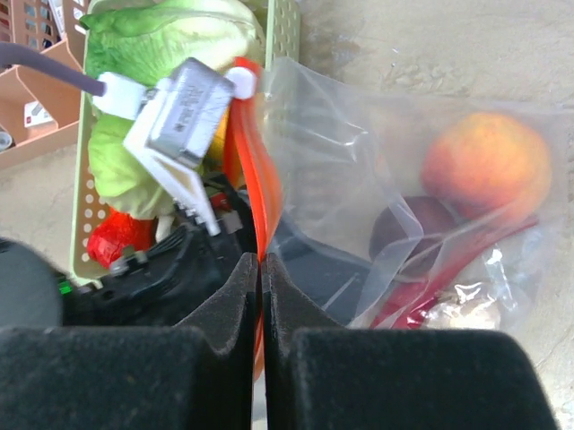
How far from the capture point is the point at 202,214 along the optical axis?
0.597 feet

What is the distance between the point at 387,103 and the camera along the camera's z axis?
0.347 m

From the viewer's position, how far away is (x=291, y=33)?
0.347 m

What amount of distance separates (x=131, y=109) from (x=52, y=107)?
338 mm

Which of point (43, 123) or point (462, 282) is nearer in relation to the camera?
point (462, 282)

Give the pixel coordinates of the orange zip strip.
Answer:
(246, 170)

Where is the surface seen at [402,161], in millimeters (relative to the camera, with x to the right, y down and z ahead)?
(98, -46, 340)

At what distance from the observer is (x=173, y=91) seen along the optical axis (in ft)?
0.513

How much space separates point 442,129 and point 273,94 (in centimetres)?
14.4

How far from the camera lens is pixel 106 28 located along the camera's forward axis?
33.6 centimetres

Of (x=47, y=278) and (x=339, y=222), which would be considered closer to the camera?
(x=47, y=278)

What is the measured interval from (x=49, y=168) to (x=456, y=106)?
496 mm

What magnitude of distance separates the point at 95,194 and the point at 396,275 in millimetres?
301

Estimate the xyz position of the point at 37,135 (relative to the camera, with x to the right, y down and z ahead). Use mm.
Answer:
(-321, -102, 475)

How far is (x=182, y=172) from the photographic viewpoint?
165 mm

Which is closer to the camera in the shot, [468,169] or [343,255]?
[343,255]

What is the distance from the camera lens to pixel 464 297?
0.308 m

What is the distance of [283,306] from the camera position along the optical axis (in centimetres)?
9.2

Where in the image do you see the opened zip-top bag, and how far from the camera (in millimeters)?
(343,161), 348 millimeters
